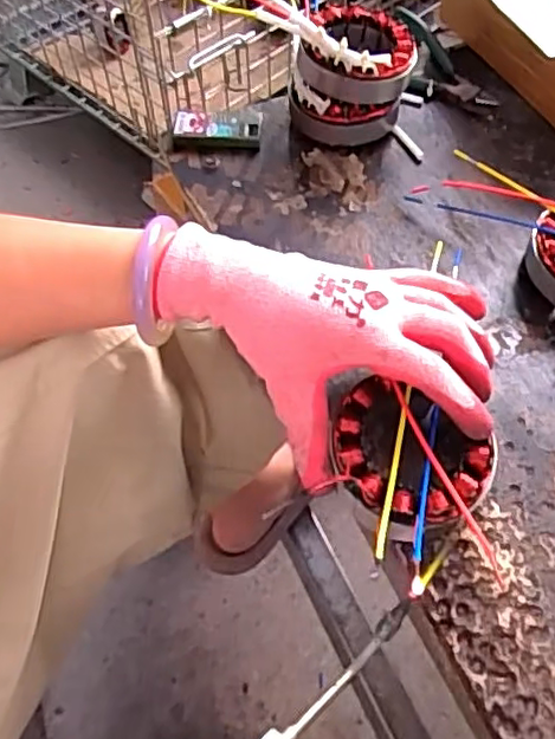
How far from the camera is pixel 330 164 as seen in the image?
0.536 metres

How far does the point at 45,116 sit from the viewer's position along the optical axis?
140.6 cm

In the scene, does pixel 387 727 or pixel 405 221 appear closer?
pixel 405 221

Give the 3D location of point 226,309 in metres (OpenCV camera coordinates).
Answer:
(-0.025, -0.032, 0.368)

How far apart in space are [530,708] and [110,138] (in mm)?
1252

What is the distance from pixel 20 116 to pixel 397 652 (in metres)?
1.169

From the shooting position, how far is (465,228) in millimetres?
496

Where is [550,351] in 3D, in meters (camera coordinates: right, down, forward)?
(0.176, -0.012, 0.452)

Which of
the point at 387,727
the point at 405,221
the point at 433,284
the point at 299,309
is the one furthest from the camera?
the point at 387,727

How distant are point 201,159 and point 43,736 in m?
0.664

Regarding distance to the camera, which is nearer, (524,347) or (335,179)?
(524,347)

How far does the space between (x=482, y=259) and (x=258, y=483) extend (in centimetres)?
36.0

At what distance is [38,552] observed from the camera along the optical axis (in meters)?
0.465

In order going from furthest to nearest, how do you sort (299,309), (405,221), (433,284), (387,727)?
(387,727) → (405,221) → (433,284) → (299,309)

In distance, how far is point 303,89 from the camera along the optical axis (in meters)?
0.512

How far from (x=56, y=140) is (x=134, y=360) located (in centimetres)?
107.9

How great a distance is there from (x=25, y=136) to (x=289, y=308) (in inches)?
48.14

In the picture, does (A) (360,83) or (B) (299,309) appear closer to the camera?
(B) (299,309)

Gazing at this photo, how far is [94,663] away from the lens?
91.6 centimetres

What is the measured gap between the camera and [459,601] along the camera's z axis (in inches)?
15.02

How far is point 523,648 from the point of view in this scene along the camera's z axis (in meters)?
0.368

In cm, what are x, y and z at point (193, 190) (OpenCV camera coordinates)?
(-6.1, -13.3, 52.3)

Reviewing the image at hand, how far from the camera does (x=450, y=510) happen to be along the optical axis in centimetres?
36.6
